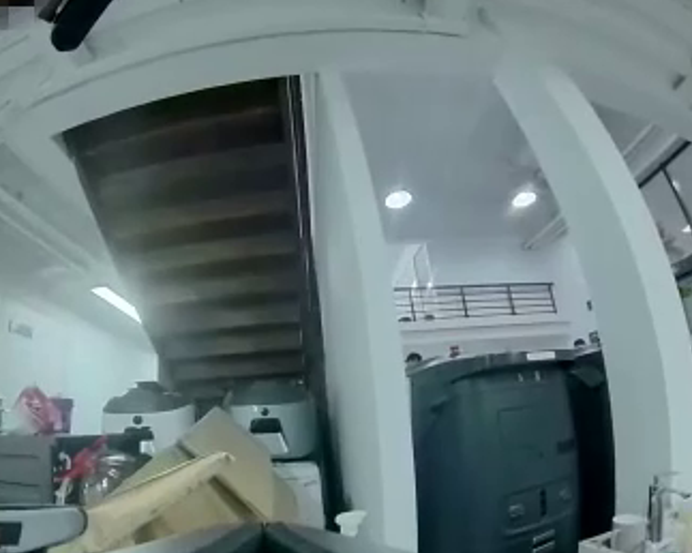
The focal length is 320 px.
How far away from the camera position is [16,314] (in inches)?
79.74

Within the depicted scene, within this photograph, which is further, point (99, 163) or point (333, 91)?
point (99, 163)

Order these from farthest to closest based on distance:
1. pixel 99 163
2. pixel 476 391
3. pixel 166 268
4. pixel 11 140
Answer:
pixel 166 268 → pixel 99 163 → pixel 11 140 → pixel 476 391

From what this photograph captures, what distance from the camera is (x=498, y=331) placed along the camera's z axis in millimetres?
6826

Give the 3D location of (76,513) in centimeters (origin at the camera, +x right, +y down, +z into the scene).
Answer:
(-20.8, 17.8, 15.1)

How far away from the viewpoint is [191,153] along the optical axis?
5.923 ft

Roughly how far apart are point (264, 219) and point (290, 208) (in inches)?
7.08

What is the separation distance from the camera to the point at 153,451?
49.88 inches

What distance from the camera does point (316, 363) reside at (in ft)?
8.779

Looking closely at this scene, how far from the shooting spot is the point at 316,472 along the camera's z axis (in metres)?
1.155

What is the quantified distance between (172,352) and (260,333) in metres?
0.796

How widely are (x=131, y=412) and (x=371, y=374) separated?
132.1cm

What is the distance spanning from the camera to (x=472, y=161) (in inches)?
206.01

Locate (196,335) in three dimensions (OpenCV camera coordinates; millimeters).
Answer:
(-1233, 454, 2460)

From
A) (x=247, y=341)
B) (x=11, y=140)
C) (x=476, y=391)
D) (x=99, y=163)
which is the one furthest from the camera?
(x=247, y=341)

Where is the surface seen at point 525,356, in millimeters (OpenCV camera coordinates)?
(584, 228, 998)

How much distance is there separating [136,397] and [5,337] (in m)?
1.859

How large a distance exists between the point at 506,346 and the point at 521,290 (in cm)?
133.0

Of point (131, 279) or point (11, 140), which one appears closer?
point (11, 140)

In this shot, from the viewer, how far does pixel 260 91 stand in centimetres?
172.2

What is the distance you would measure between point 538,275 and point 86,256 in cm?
826.7

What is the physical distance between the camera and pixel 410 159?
5.090 meters

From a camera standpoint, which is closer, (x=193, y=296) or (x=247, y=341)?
(x=193, y=296)
